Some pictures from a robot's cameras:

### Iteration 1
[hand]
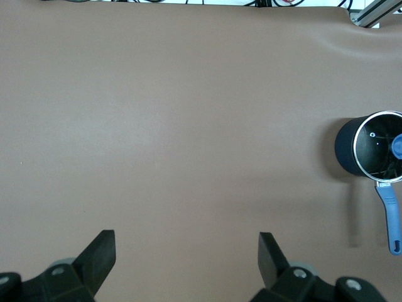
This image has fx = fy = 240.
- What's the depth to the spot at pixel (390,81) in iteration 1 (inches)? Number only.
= 26.1
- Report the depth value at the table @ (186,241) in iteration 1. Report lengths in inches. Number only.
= 25.4

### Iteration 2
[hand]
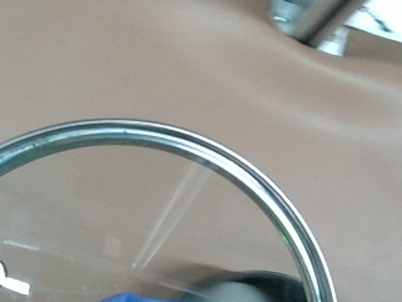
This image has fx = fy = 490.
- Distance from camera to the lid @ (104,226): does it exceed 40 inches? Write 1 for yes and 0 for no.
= 0
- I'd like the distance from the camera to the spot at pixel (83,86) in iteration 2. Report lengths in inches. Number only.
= 18.1
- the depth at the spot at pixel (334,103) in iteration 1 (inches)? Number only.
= 25.9

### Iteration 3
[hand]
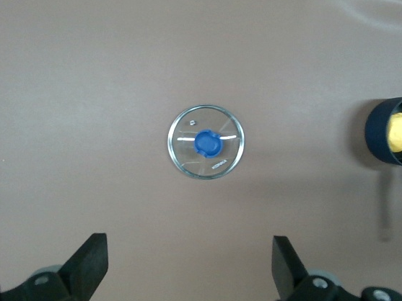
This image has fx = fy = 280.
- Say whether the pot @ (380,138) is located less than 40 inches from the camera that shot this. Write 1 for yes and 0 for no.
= 1
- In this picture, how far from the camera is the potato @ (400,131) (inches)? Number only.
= 24.9
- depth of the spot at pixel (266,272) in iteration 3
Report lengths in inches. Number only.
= 26.5
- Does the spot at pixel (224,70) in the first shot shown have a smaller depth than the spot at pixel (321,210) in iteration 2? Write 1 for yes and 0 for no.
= 0
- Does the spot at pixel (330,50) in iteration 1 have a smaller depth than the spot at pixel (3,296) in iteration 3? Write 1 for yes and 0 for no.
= 0
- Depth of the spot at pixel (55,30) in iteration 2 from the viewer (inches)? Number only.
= 18.3
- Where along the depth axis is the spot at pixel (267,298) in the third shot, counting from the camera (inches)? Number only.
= 26.7
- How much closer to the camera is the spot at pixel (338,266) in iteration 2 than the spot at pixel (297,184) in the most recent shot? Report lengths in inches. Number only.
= 7.6
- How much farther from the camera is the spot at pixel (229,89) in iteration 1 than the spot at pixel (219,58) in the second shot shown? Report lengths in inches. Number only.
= 6.1
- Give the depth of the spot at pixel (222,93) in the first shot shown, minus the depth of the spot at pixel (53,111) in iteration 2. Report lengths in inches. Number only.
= 7.7
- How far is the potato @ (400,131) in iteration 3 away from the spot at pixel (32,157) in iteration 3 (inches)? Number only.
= 32.9
